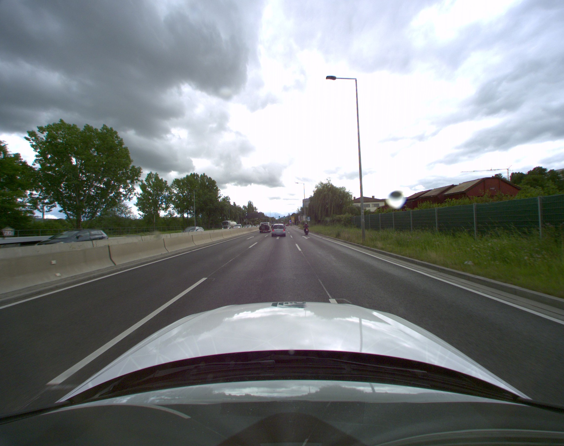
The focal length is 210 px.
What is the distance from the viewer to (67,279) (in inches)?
228

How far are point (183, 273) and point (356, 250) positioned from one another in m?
8.87

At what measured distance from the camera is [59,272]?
5838 millimetres

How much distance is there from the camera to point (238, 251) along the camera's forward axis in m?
12.1

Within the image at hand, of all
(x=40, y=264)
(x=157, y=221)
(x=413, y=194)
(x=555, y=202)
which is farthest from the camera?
(x=157, y=221)

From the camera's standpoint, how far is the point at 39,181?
29292 mm

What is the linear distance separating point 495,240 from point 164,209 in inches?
2414

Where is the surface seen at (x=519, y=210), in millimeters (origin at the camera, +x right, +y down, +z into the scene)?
(8953, -435, 8097)

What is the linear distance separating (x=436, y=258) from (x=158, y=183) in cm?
5906

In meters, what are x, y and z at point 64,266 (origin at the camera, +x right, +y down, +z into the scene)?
(-6.33, 1.26, 6.02)

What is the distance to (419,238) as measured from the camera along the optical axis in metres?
9.97

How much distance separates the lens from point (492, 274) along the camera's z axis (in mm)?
5223

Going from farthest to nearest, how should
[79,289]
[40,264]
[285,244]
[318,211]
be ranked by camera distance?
[318,211] → [285,244] → [40,264] → [79,289]

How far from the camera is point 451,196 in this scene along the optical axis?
15.5 m

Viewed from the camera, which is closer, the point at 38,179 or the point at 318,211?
the point at 38,179

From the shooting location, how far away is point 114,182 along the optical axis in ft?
117

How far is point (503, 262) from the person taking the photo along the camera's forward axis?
5823 mm

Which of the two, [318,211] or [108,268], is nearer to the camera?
[108,268]

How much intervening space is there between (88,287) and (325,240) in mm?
16657

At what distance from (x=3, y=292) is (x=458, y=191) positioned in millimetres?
21149

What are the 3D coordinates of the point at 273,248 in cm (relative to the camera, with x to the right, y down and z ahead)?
(-81, 168, 1342)

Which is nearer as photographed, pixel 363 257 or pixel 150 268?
pixel 150 268

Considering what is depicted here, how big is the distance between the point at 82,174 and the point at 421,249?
4140 centimetres
